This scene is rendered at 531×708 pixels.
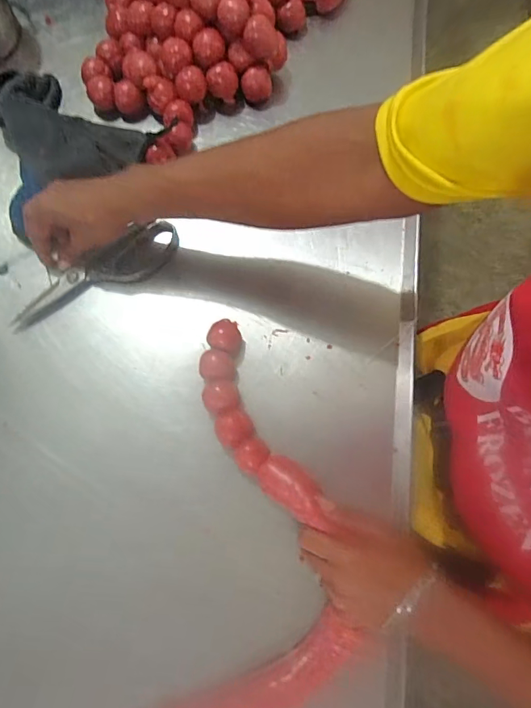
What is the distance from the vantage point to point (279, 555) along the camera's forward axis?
1.436 feet

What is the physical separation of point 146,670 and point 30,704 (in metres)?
0.108

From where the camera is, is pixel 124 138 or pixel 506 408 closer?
pixel 506 408

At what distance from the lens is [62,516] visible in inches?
17.64

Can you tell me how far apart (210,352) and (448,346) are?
0.258 metres

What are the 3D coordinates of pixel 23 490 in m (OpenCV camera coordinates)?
(-0.253, 0.142, 0.453)

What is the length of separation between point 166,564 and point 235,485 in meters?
0.101

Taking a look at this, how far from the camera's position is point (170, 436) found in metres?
0.465

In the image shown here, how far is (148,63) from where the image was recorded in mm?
511

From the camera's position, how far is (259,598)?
0.425 metres

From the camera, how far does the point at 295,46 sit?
56.8 centimetres

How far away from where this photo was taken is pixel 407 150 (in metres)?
0.289

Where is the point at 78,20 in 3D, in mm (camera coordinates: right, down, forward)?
(-258, -458, 594)

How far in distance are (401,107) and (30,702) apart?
57.6 cm

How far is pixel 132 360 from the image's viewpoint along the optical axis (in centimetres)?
48.0

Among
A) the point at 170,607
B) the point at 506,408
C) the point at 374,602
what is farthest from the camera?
the point at 170,607

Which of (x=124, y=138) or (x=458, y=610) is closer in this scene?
(x=458, y=610)

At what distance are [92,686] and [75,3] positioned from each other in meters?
0.812

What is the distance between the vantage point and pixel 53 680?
40.4cm

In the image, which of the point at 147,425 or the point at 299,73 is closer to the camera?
the point at 147,425

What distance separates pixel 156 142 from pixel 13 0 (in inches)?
12.22

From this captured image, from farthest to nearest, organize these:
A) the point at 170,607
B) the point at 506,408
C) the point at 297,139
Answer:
the point at 170,607
the point at 297,139
the point at 506,408

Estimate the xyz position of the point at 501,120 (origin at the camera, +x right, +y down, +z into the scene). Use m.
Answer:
(0.127, -0.126, 0.241)
